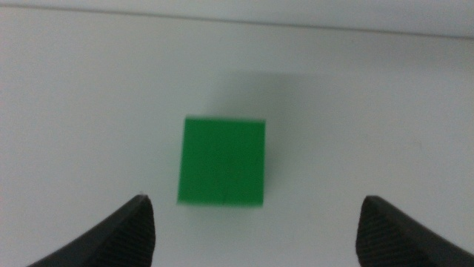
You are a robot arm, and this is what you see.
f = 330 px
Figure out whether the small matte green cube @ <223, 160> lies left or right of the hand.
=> Left
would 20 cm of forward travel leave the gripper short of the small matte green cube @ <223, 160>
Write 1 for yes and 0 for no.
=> 0
